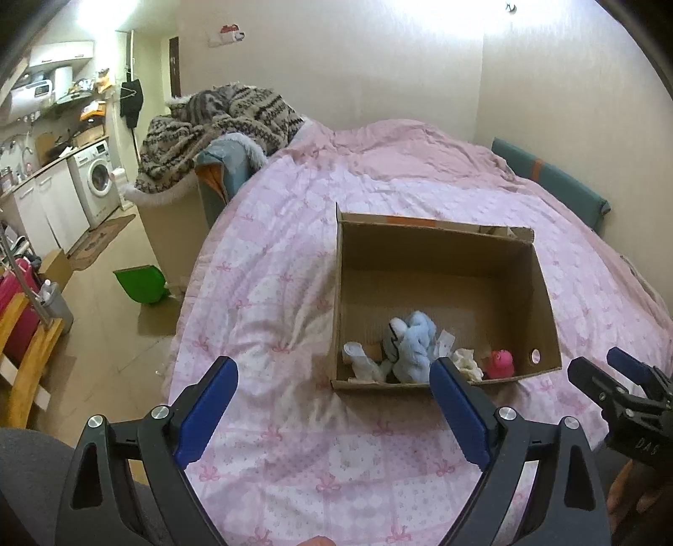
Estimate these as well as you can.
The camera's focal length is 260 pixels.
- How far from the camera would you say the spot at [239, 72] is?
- 112.9 cm
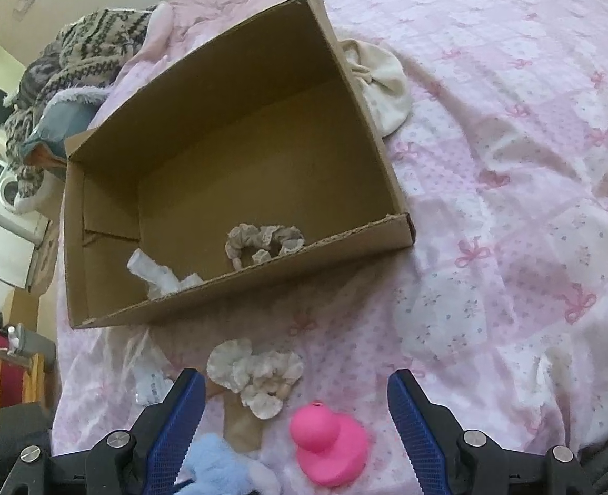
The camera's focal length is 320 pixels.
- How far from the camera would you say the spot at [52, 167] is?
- 51.1 cm
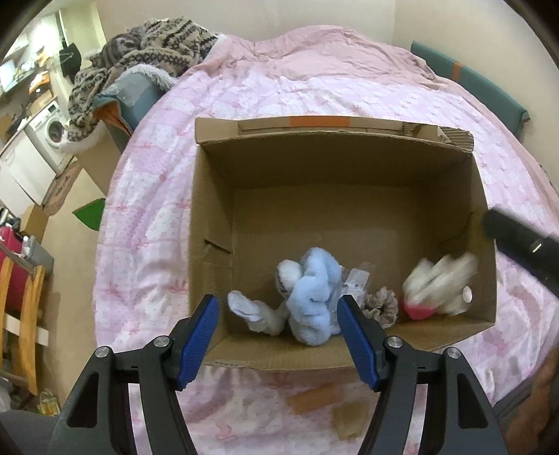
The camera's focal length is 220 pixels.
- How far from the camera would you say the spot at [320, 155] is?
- 19.9 cm
